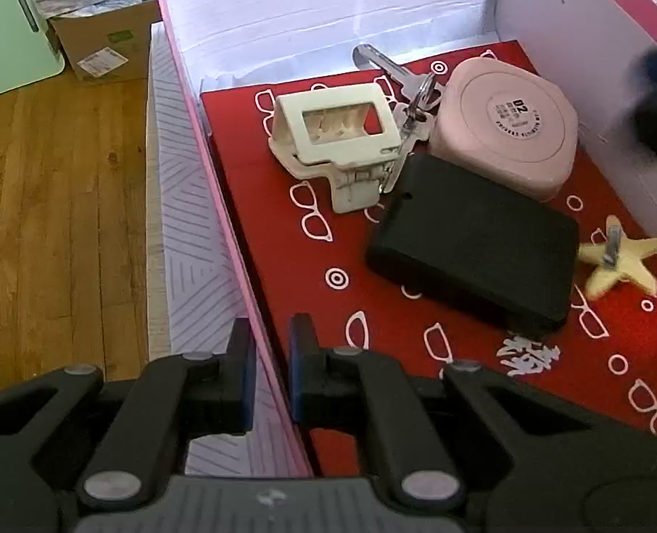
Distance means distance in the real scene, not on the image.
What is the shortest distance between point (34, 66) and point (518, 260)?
142.7 centimetres

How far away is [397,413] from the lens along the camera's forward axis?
81 mm

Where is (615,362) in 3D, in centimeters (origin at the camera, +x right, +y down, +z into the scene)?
(12.9, 4.6, 22.0)

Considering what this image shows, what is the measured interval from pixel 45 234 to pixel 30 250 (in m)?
0.049

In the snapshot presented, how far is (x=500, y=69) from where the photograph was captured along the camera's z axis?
271mm

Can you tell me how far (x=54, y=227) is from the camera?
1.103 m

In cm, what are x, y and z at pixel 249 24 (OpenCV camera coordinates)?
(-4.1, -12.8, 27.0)

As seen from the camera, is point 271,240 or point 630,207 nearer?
point 271,240

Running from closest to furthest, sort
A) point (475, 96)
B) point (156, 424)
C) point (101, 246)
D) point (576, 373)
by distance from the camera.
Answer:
1. point (156, 424)
2. point (576, 373)
3. point (475, 96)
4. point (101, 246)

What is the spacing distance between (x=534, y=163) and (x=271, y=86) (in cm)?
14.3

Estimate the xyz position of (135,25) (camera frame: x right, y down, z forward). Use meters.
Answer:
(-0.439, -0.553, 1.127)

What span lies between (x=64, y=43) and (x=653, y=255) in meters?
1.287

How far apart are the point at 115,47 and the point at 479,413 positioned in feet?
4.331

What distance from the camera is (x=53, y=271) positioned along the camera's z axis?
3.479 ft

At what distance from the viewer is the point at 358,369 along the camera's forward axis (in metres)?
0.100

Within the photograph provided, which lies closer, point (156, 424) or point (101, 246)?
point (156, 424)

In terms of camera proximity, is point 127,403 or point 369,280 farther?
point 369,280

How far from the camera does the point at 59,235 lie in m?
1.096

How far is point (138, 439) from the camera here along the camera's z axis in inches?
2.76

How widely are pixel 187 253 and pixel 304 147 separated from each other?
0.070 m

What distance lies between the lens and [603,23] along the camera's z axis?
232mm

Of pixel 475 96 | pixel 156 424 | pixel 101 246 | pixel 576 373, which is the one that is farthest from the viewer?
pixel 101 246

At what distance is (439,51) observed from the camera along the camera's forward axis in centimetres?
31.9
